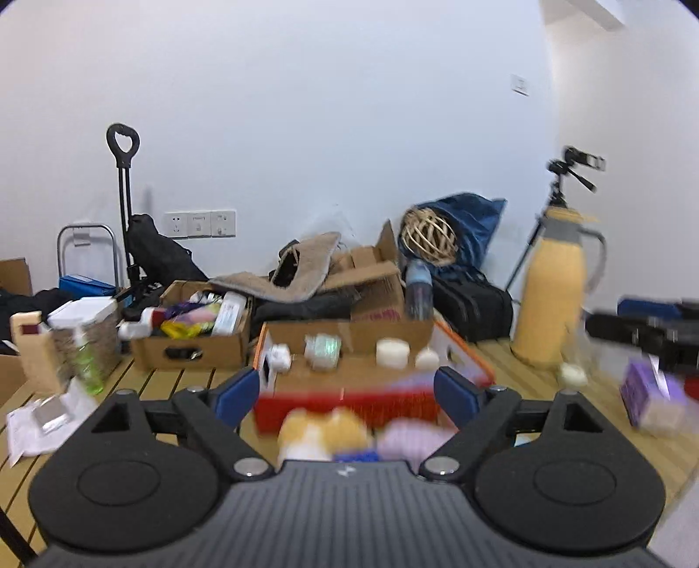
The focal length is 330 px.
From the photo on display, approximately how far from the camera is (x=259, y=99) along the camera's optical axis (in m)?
0.953

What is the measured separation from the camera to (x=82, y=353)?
393 mm

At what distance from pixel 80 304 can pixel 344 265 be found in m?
0.772

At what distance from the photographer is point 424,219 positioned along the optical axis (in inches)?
41.41

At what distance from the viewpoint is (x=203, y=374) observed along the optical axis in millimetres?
519

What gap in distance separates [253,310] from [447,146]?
0.947 metres

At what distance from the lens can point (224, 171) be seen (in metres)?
1.002

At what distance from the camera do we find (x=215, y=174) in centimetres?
99.8

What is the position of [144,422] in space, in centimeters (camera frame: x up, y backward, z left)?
(-3.5, -7.0, 5.5)

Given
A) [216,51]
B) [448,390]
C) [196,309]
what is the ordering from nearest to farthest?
1. [448,390]
2. [196,309]
3. [216,51]

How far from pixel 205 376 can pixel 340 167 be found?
83.5cm

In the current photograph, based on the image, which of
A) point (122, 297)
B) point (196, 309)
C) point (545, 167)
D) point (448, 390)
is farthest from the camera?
point (545, 167)

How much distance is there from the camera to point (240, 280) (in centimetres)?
73.9

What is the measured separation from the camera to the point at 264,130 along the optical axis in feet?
3.244

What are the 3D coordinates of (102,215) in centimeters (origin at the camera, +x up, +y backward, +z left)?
(28.2, -92.7, 90.3)

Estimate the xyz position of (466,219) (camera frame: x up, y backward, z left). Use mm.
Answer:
(244, -1029, -397)

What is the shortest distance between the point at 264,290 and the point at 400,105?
850 mm

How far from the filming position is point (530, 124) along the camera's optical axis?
1.171 meters

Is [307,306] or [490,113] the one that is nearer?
[307,306]

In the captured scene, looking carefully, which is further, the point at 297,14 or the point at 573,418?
the point at 297,14

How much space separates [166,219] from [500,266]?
4.414 feet

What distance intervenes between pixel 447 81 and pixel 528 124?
1.452 feet

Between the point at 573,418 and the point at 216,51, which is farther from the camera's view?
the point at 216,51
